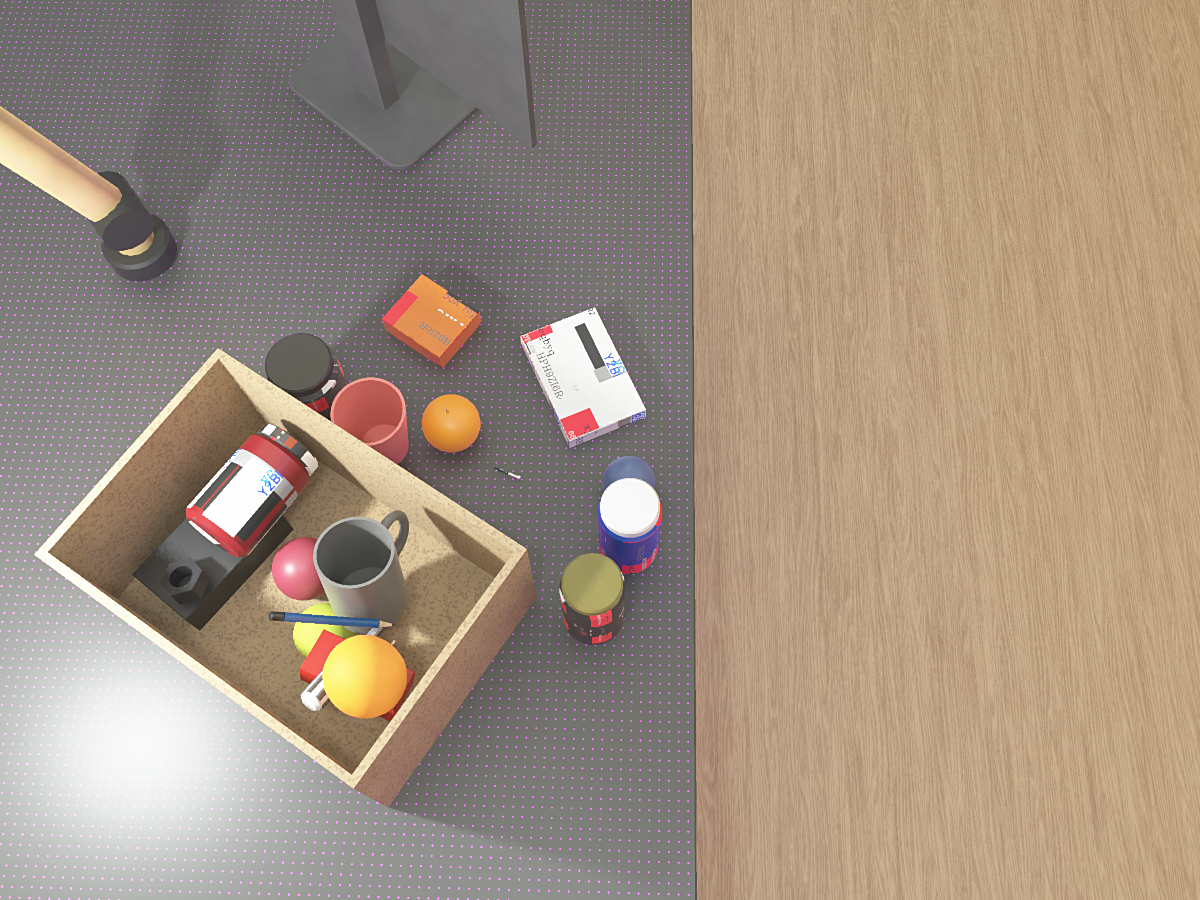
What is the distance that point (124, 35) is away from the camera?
153.6cm

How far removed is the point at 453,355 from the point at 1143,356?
54.40 inches

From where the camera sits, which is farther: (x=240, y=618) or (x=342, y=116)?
(x=342, y=116)

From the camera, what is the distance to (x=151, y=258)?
1.364 m

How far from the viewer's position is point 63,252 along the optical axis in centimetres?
140.9

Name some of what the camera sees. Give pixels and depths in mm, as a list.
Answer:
- jar (629,524): 1128 mm
- mug (359,563): 1184 mm

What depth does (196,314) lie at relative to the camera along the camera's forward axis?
1375 mm

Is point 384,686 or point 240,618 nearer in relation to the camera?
point 384,686

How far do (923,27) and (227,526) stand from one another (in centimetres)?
188.0

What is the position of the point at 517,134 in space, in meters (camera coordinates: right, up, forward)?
(-0.094, 0.360, 1.323)

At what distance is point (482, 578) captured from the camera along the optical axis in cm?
124.6

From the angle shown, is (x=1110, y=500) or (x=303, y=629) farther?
(x=1110, y=500)

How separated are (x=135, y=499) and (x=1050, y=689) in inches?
56.34

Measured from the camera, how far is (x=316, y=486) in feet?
4.224

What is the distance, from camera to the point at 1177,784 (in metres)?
1.819

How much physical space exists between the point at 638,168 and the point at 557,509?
461 millimetres

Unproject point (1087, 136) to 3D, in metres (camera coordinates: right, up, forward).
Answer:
(0.962, 0.619, 2.290)

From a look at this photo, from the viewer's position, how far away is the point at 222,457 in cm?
127.3
